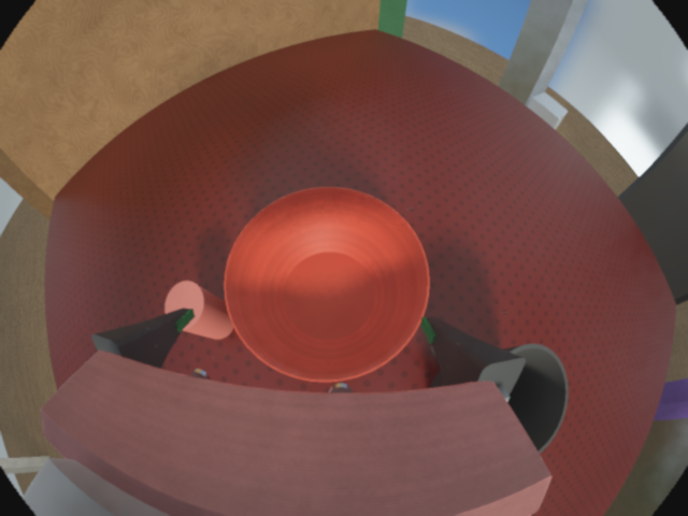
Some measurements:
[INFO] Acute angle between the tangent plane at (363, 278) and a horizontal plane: 1°
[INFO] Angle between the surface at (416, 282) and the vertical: 13°
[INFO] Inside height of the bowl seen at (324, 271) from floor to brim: 6.0 cm
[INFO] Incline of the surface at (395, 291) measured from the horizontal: 47°
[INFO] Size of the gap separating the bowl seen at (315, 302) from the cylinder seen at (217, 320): 1.9 cm
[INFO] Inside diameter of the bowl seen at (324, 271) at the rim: 15.0 cm
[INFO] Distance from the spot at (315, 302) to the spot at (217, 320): 9.0 cm
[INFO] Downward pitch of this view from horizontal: 66°
